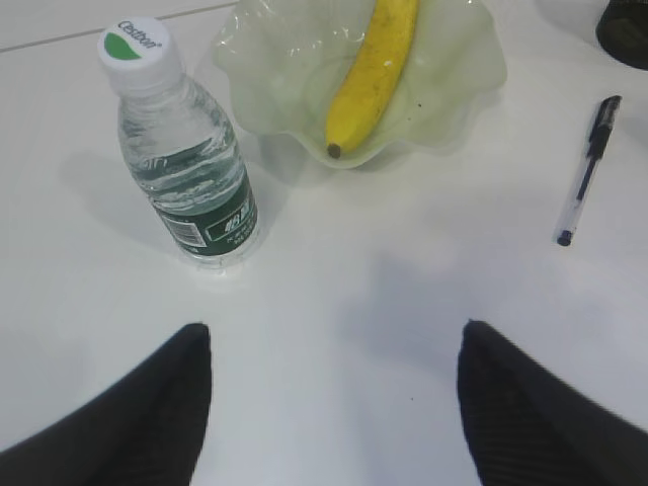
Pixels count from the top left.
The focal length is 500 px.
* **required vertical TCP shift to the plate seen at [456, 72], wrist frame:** 44 mm up
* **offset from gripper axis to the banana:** 31 mm to the right, 42 mm up
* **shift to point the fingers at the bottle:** 72 mm to the left, 13 mm up
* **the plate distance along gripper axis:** 321 mm
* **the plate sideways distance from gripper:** 101 mm to the right
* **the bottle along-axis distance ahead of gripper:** 142 mm
